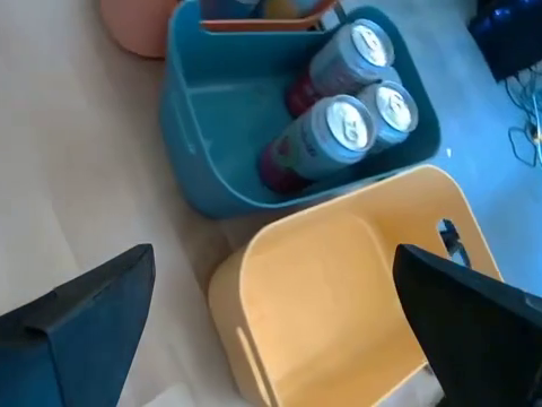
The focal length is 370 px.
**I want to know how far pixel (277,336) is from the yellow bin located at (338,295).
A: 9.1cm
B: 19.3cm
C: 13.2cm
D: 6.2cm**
A

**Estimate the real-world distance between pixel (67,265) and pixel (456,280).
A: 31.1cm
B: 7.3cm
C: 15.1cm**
A

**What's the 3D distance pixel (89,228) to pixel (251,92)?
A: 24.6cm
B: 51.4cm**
A

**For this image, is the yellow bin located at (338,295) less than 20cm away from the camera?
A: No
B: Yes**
A

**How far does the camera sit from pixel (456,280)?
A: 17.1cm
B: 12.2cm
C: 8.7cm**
C

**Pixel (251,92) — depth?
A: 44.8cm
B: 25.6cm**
A

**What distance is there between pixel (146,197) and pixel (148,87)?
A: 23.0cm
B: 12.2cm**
B

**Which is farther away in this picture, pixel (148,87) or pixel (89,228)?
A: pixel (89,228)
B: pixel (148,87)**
B

